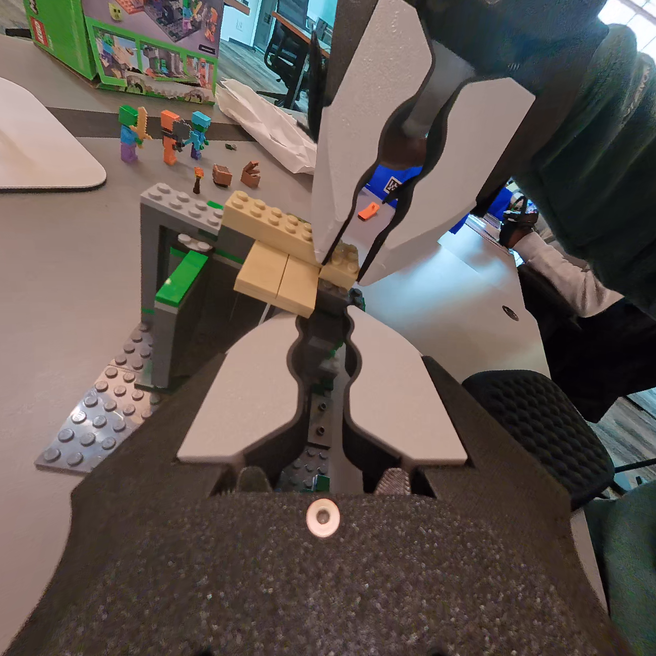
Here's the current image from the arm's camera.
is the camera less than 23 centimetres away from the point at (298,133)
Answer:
No
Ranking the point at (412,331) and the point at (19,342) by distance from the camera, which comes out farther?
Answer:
point at (412,331)
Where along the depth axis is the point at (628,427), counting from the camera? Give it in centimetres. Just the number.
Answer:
224.9
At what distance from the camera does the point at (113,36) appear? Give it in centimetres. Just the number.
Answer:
30.3
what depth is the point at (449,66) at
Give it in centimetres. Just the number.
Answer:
11.5
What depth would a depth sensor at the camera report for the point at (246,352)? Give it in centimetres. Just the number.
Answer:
9.4
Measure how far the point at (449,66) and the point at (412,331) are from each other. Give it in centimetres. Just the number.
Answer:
22.4
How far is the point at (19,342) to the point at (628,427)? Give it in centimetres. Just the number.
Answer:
345.1
